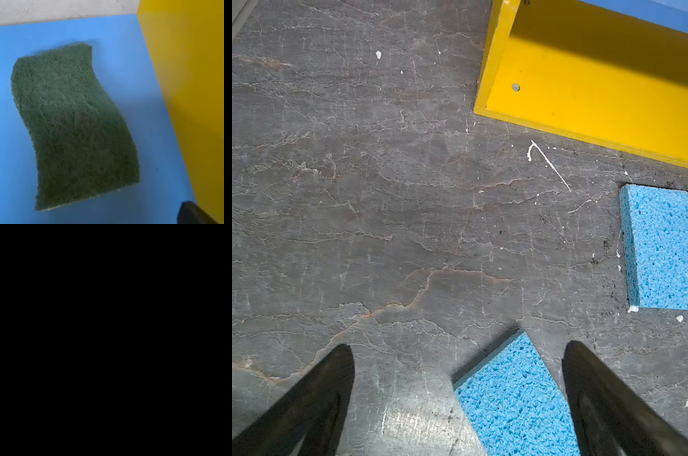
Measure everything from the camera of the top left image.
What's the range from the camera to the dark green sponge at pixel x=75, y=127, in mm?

Roughly 138 mm.

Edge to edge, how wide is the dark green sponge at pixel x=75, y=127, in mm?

Roughly 65 mm.

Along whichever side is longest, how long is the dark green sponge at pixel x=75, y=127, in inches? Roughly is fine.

Roughly 4 in.

